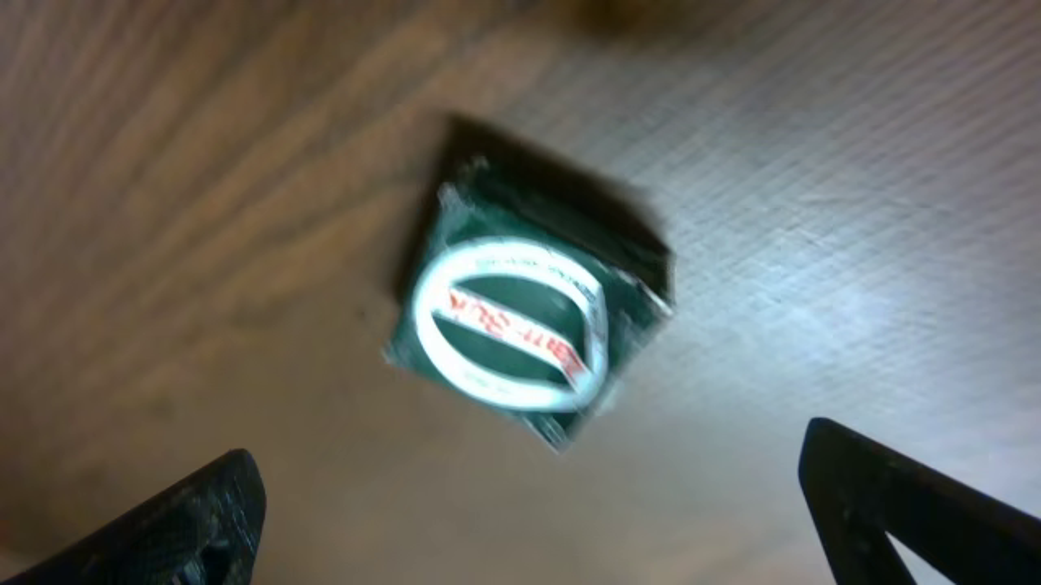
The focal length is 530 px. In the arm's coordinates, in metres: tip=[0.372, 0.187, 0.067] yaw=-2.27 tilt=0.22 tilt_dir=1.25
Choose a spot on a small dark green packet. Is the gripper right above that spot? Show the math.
Small dark green packet: at (540, 299)
Where the gripper would land: (554, 334)
Offset right in the picture ≈ -0.004 m
Offset up in the picture ≈ 0.010 m
Picture right, in the arm's axes = (cos(yaw), sin(yaw)) = (cos(-2.27), sin(-2.27)) = (-0.644, -0.765)
Picture up, in the arm's axes = (-sin(yaw), cos(yaw)) = (0.765, -0.644)
Move = offset right · picture right + offset up · picture up = -0.004 · (-0.644, -0.765) + 0.010 · (0.765, -0.644) = (0.010, -0.003) m
Goal = tip + move = (0.372, 0.187) + (0.010, -0.003) = (0.382, 0.184) m
Distance to move = √(0.010² + (-0.003)²) = 0.010 m
Lined up (within 0.02 m)? 0.010 < 0.02, so yes
